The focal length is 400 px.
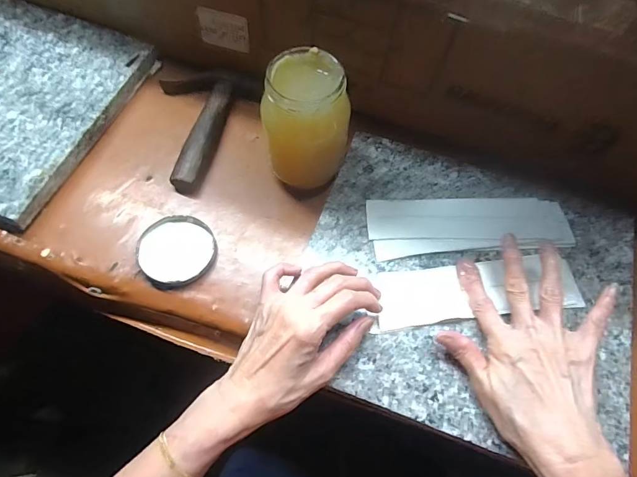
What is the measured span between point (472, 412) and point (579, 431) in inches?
2.94

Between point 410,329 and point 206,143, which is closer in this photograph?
point 410,329

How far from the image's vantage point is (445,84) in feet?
1.33

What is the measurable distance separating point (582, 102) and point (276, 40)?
31.0cm

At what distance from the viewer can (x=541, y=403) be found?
28.0cm

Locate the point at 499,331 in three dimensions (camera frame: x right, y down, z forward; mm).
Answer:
(149, 77, 322)

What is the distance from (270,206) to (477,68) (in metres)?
0.25

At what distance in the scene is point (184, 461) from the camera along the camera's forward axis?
276mm

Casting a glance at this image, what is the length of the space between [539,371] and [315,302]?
0.18m

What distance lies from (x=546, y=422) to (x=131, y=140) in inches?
18.54

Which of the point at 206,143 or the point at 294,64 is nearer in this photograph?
the point at 294,64

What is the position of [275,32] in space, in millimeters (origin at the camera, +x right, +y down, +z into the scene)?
(-46, -219, 422)

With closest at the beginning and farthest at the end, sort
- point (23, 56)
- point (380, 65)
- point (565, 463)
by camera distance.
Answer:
point (565, 463)
point (380, 65)
point (23, 56)

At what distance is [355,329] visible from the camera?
12.65 inches

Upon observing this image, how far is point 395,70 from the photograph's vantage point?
41.2cm

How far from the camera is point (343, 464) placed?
48.4 cm

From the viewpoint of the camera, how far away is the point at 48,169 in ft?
1.30

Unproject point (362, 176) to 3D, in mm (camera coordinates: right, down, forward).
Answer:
(47, -65, 415)

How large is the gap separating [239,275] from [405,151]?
220 millimetres

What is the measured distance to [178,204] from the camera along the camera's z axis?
1.361ft

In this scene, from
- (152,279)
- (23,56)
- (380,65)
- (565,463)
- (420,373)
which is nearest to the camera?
(565,463)

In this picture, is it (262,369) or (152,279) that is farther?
(152,279)

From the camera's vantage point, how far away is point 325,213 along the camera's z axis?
395mm
